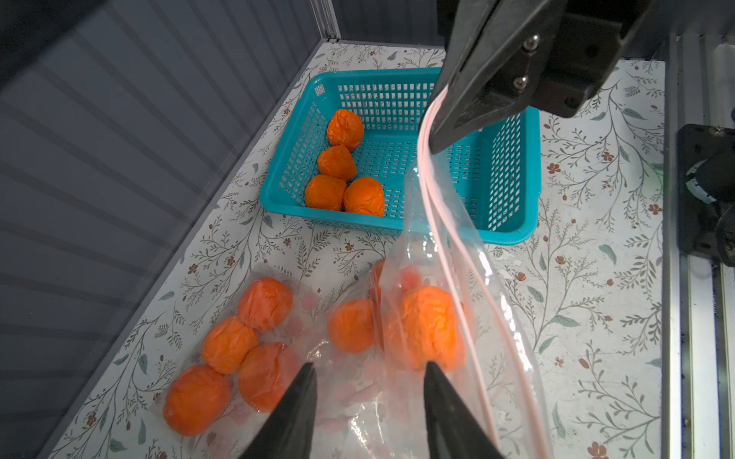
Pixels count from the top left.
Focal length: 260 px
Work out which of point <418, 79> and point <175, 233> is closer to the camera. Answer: Point <418, 79>.
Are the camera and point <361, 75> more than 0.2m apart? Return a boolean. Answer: True
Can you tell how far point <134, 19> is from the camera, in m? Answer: Approx. 0.371m.
